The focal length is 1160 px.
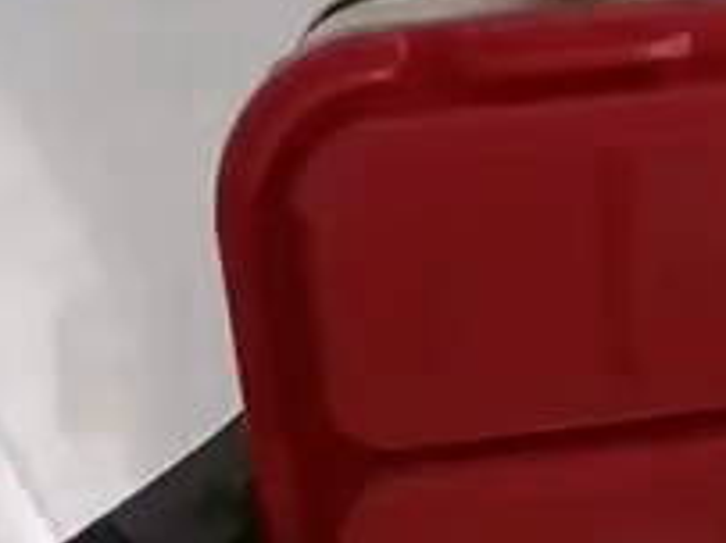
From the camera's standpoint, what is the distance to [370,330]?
0.07 meters

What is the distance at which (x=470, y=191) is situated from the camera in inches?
2.60

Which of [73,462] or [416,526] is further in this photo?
[73,462]

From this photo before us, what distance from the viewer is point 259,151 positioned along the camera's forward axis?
0.07 metres

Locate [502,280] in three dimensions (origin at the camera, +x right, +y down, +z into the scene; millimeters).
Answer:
(8, 0, 67)

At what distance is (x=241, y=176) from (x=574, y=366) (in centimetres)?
2.2

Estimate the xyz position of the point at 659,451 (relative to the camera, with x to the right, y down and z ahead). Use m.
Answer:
(0.018, 0.011, 0.070)

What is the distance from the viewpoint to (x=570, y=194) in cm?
6.6

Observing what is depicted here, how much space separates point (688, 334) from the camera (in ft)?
0.22

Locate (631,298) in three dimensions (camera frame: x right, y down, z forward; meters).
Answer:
(0.016, 0.002, 0.067)

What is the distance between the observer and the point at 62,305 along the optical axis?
0.950 feet

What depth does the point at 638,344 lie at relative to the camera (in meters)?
0.07

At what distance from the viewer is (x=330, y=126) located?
66 millimetres

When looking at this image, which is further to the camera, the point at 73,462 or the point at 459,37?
the point at 73,462

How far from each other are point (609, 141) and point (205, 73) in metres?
0.24

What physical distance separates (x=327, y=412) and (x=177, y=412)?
0.23 meters

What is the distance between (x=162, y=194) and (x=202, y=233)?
0.044 feet

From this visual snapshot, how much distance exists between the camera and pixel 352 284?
0.222 ft

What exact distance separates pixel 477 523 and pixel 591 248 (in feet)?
0.06

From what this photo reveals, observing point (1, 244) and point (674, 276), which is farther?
point (1, 244)
